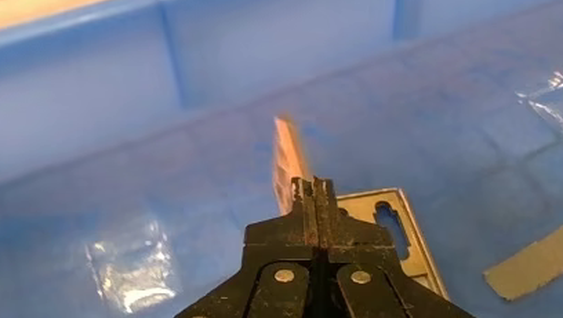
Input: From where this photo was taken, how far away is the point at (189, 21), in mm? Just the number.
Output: 288
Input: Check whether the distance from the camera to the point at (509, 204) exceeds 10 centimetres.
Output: Yep.
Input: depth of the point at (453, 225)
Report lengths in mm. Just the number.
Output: 255
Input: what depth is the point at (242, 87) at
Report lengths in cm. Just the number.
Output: 31.9
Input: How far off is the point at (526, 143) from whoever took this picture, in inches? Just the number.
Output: 11.2
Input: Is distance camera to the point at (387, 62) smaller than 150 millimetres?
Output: Nope.
